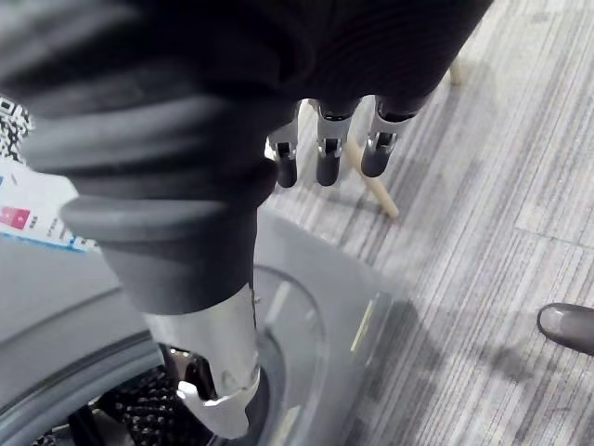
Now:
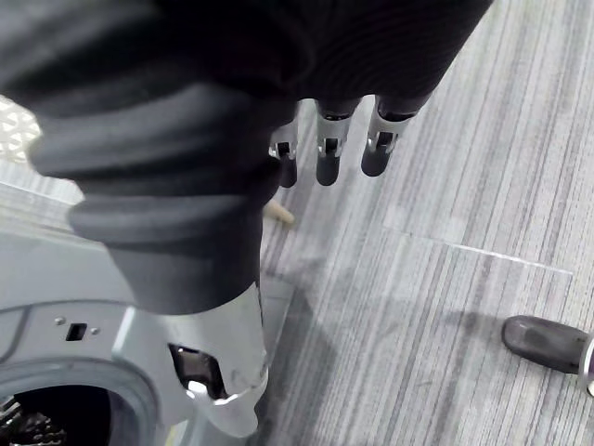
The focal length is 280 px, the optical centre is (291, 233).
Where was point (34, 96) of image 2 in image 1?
on the gripper
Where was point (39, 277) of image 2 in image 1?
hidden
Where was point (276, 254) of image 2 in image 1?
[374, 249]
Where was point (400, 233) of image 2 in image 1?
[538, 236]
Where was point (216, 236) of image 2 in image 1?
on the gripper
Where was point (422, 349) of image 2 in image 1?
[560, 372]
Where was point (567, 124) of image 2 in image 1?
out of view
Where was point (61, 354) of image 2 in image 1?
hidden
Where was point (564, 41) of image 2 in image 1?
out of view
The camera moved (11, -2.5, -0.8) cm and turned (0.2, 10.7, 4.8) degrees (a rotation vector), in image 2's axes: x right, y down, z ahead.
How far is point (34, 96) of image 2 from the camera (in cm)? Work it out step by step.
In image 1: it moves with the camera, so can't triangulate
Depth by eye ≈ 4.0 cm
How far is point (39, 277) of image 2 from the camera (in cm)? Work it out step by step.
In image 1: hidden, so can't triangulate
Depth by eye ≈ 21.4 cm
